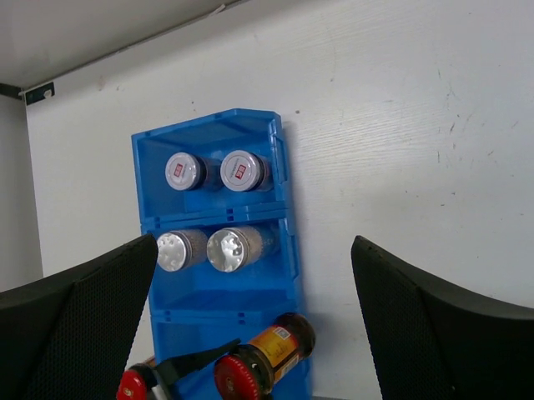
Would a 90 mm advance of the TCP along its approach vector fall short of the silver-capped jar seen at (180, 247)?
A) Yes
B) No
A
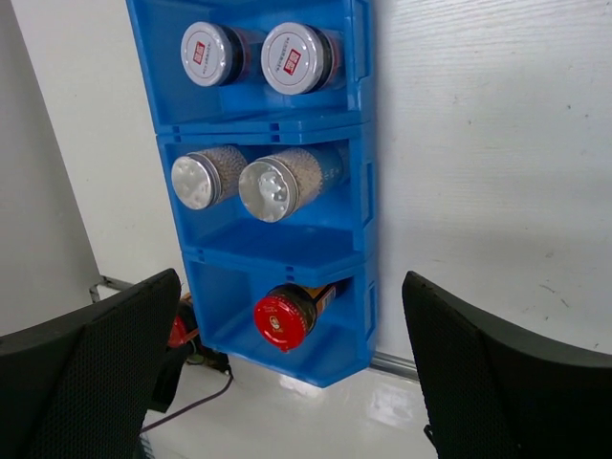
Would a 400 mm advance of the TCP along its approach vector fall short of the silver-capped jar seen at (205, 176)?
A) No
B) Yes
A
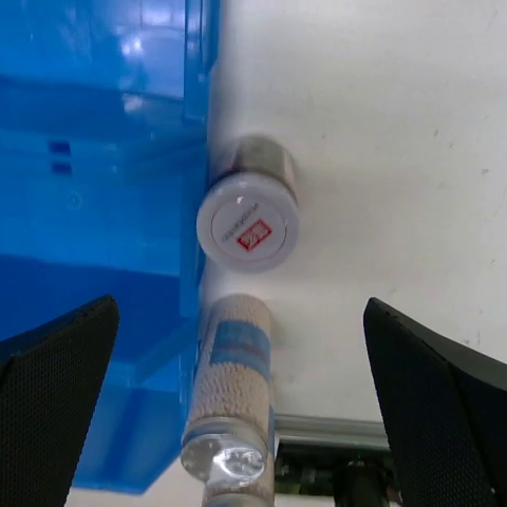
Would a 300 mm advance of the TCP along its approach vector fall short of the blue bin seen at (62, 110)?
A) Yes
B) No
B
